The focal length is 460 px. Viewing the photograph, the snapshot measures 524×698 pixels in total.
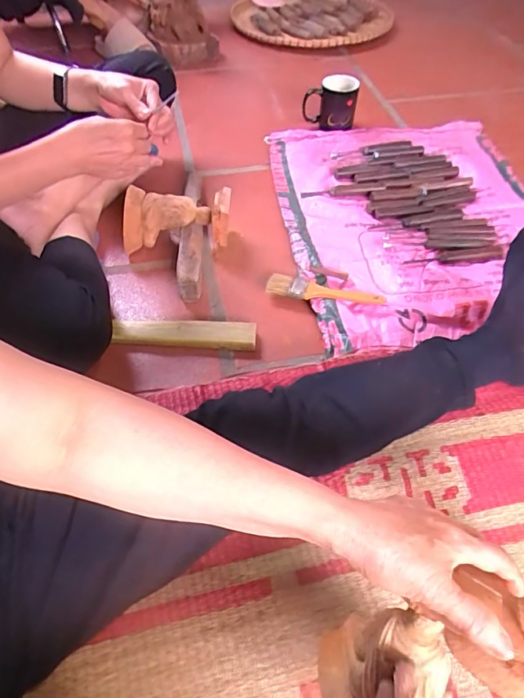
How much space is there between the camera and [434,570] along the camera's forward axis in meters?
0.296

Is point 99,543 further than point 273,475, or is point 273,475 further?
point 99,543

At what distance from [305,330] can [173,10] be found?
2.844 ft

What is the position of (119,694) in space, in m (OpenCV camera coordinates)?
(-0.132, 0.320, 0.426)

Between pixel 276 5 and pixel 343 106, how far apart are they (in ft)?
1.903

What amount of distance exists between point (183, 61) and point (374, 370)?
3.210ft

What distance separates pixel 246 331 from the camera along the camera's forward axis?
2.154 feet

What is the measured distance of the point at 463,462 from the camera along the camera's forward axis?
554 millimetres

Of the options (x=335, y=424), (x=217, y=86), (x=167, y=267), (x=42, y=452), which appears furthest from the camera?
(x=217, y=86)

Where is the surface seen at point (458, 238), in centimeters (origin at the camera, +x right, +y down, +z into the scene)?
(34.0, -19.0, 79.5)

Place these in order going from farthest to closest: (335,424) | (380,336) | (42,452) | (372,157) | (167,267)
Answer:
(372,157) → (167,267) → (380,336) → (335,424) → (42,452)

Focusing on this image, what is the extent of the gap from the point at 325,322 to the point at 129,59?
22.62 inches

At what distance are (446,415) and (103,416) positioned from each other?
449 millimetres

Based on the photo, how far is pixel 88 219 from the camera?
2.469 feet

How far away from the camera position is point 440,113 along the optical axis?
1.051 m

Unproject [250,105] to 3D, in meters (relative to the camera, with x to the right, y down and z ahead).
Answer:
(-0.026, -0.563, 1.065)

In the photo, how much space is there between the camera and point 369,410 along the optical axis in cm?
51.5

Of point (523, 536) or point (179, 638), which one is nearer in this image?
point (179, 638)

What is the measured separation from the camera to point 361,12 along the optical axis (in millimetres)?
1247

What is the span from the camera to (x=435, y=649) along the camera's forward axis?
1.122 feet

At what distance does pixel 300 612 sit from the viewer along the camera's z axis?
46.9 cm

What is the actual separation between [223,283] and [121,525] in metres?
0.436

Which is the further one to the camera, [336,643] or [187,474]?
[336,643]
